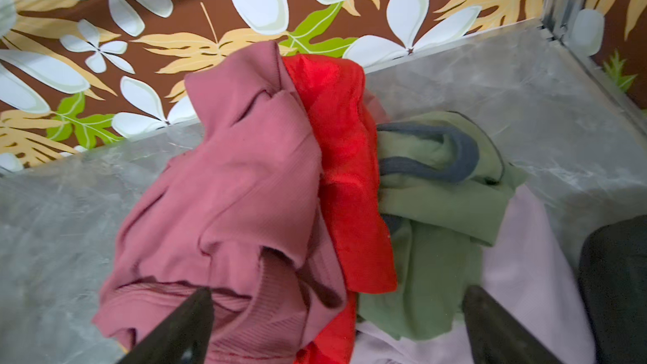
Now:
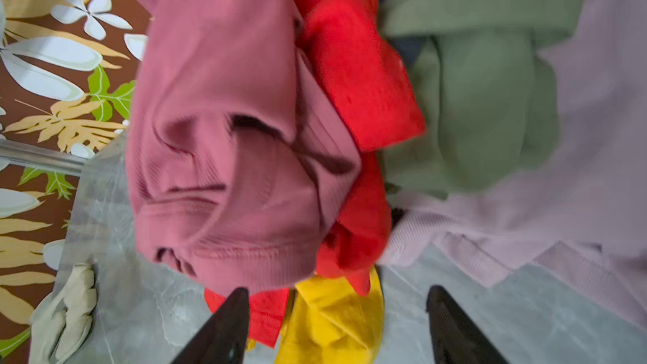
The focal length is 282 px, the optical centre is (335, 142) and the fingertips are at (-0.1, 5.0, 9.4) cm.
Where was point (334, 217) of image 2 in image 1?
[312, 338]
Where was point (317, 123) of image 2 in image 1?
[319, 259]
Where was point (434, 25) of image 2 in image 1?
[414, 215]
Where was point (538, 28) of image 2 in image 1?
[475, 237]
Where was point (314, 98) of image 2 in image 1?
[322, 238]
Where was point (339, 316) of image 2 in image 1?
out of view
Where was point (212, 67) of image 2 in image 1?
[260, 206]
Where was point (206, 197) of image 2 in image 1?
[219, 302]
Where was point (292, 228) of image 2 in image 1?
[280, 343]
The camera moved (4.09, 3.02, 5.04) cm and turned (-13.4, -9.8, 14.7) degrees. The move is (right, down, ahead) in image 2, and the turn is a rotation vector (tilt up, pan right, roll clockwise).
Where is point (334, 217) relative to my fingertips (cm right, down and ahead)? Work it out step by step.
Same point in image 1: (312, 338)
Lens distortion: small
With the camera's turn undone = (312, 338) rotated by (13.4, 9.8, -14.7) degrees = (397, 249)
Shift in x = 397 - 334 = 63 px
Pixels from centre = 397 - 335 = 62 px
Depth = (focal length * move right - pixels from centre * move ahead) / shift = (282 * 4.09 - 62 * 5.04) / 63 = (1153.38 - 312.48) / 63 = 840.9 / 63 = 13.3 cm
Right of the camera ~ -0.1 cm
Down from the camera ~ 3.3 cm
From the fingertips = (right, down, depth) - fingertips = (-0.1, 3.3, 13.3) - (-0.1, 5.0, 9.4) = (0.0, -1.7, 3.9) cm
If I closed now, would that point be between the fingertips? no
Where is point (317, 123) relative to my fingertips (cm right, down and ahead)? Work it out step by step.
Same point in image 1: (319, 259)
Lens distortion: small
With the camera's turn undone = (319, 259) rotated by (13.4, 9.8, -14.7) degrees = (387, 183)
Shift in x = 387 - 317 = 70 px
Pixels from centre = 387 - 335 = 52 px
Depth = (focal length * move right - pixels from centre * move ahead) / shift = (282 * 4.09 - 52 * 5.04) / 70 = (1153.38 - 262.08) / 70 = 891.3 / 70 = 12.7 cm
Right of the camera = (x - centre x) * depth / focal length = (317 - 335) * 12.7 / 282 = -0.8 cm
Down from the camera = (y - centre y) * depth / focal length = (123 - 142) * 12.7 / 282 = -0.9 cm
From the fingertips = (right, down, depth) - fingertips = (-0.8, -0.9, 12.7) - (-0.1, 5.0, 9.4) = (-0.7, -5.9, 3.3) cm
If I closed now, would that point be between the fingertips? no
